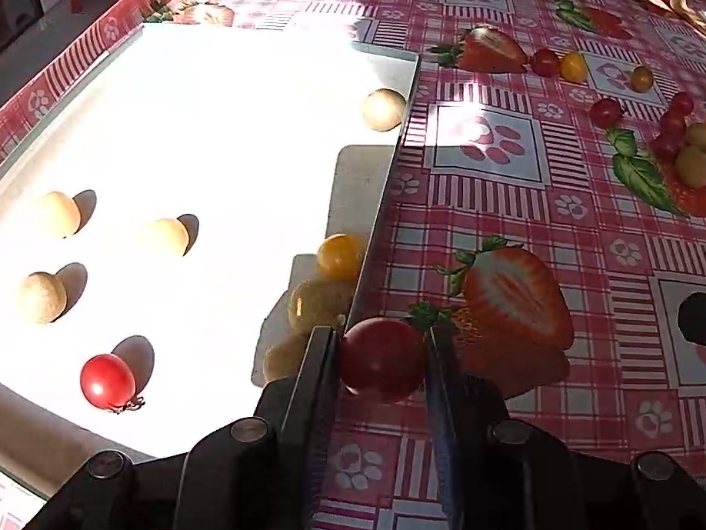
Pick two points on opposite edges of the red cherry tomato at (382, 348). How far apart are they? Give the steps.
True size ≈ 2.1 cm
Endpoints: (382, 317), (382, 401)
Size in the image = 401 - 317 = 84 px
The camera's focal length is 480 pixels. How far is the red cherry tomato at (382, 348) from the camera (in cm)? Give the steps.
Distance from the camera = focal length · true size / size in the image = 480 · 2.1 / 84 = 12.0 cm
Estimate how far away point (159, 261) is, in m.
0.204
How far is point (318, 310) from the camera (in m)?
0.175
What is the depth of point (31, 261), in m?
0.194
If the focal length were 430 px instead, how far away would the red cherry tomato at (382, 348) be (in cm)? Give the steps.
Distance from the camera = focal length · true size / size in the image = 430 · 2.1 / 84 = 10.8 cm
